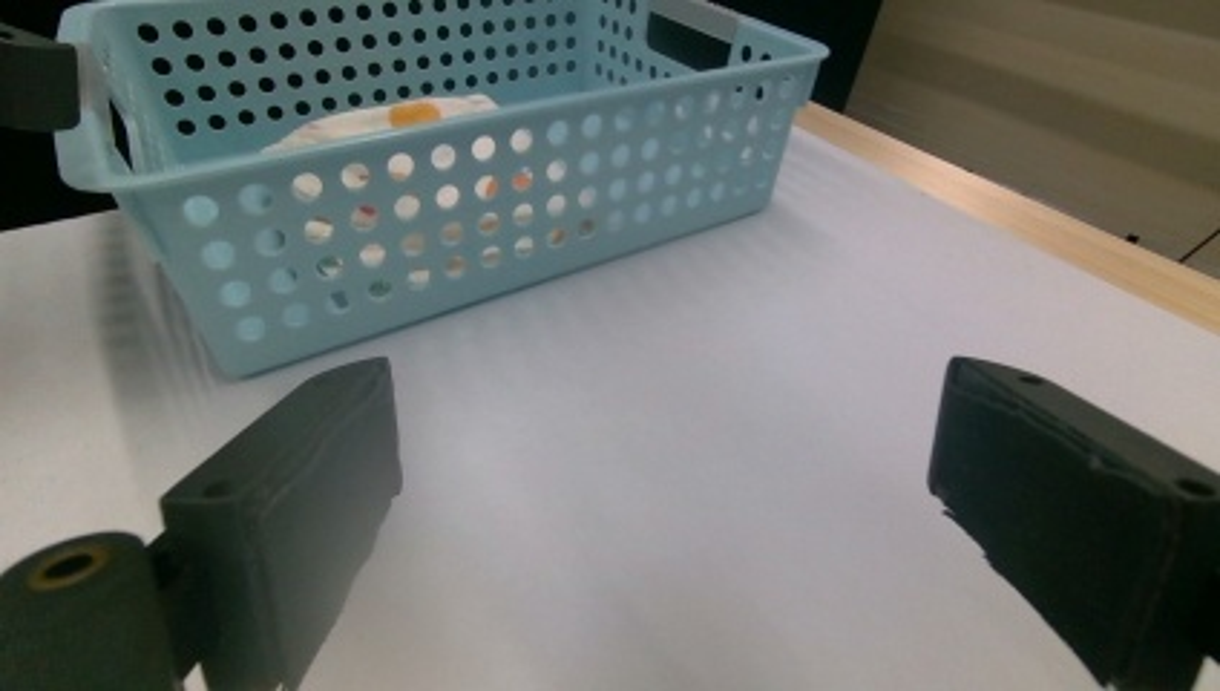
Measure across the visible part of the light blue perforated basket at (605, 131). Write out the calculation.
Physical size ≈ 27.4 cm
Edges: (87, 190), (772, 190)
Size in the image = 772 - 87 = 685 px
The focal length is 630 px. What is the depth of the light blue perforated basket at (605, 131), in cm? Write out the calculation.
Distance from the camera = focal length × physical size / size in the image = 630 × 27.4 / 685 = 25.2 cm
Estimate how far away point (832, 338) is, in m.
0.259
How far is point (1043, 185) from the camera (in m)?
1.222
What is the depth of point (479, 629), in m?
0.165
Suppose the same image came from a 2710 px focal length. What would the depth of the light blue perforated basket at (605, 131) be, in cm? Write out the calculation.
Distance from the camera = focal length × physical size / size in the image = 2710 × 27.4 / 685 = 108.4 cm
